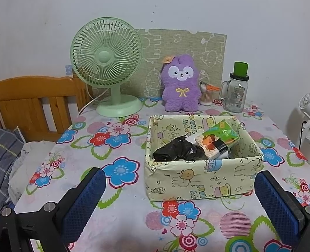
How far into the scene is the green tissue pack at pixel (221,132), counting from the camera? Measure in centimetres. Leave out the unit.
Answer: 32.1
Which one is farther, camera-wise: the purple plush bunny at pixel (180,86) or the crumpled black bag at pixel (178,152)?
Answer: purple plush bunny
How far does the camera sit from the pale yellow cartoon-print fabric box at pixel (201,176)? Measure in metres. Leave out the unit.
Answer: 0.263
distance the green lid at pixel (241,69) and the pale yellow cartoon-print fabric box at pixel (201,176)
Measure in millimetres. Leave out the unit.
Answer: 457
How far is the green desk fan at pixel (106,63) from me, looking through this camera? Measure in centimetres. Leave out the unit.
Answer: 46.8
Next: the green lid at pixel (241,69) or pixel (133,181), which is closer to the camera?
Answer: pixel (133,181)
